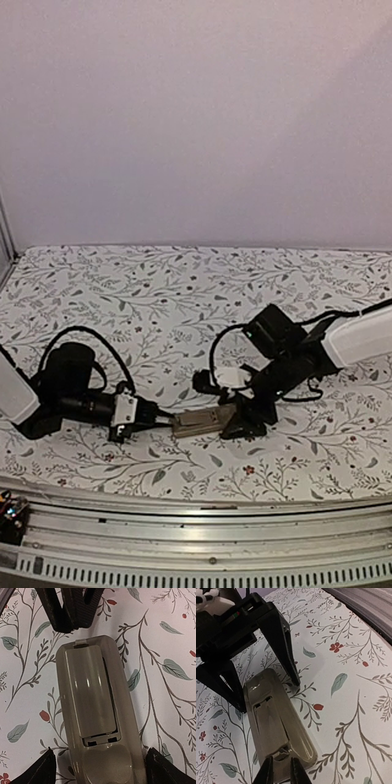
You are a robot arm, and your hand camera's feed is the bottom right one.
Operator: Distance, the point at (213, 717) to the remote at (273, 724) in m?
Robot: 0.132 m
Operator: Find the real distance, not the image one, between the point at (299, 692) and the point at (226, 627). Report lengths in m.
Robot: 0.103 m
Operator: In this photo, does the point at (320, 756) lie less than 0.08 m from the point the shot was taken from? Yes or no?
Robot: no
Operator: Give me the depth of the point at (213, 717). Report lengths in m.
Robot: 0.208 m
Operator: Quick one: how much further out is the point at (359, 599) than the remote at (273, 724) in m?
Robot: 0.112 m
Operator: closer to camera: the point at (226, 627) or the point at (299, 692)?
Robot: the point at (226, 627)
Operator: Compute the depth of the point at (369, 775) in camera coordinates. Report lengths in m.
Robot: 0.093 m
